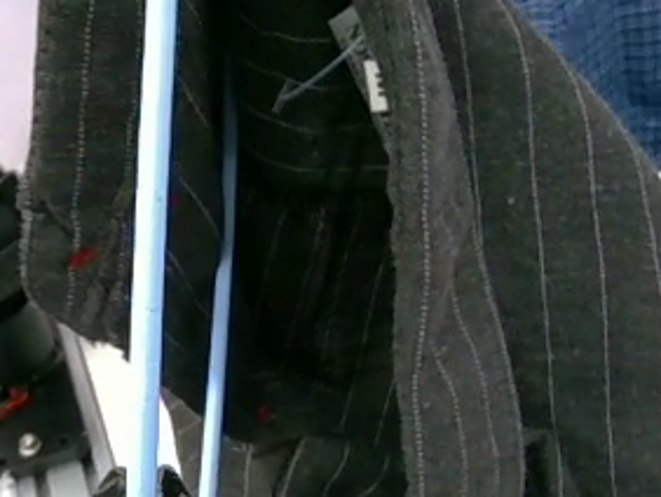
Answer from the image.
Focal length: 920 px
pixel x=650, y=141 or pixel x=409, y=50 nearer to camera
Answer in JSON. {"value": "pixel x=409, y=50"}
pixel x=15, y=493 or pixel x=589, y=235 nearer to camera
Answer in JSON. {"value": "pixel x=589, y=235"}
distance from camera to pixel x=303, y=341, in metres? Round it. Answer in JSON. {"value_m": 0.21}
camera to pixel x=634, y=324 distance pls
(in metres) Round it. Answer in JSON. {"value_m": 0.20}
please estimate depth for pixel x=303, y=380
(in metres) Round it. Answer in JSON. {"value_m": 0.22}
